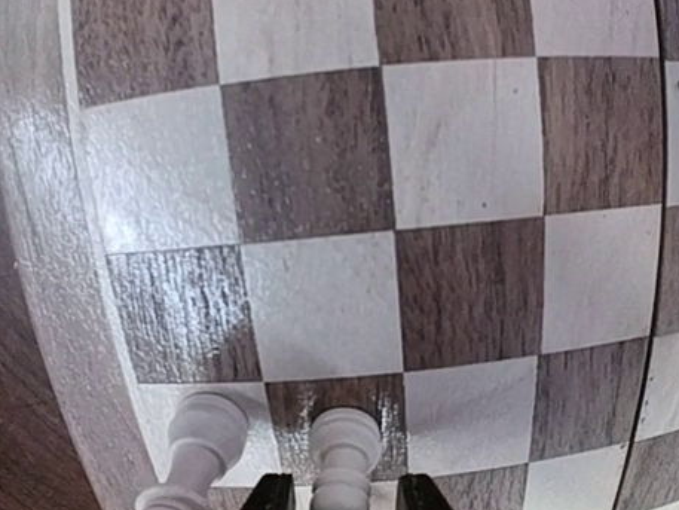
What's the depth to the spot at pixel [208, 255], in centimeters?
Maybe 9.7 centimeters.
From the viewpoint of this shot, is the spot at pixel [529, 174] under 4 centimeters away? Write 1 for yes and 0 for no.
0
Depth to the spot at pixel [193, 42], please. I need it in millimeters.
Somewhere near 85 millimeters.
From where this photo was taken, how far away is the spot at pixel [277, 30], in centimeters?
Estimated at 8.4 centimeters.
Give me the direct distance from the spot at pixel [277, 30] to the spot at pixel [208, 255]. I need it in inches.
It comes to 1.8 inches.
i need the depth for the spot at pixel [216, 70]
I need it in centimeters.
It's roughly 8.7 centimeters from the lens.
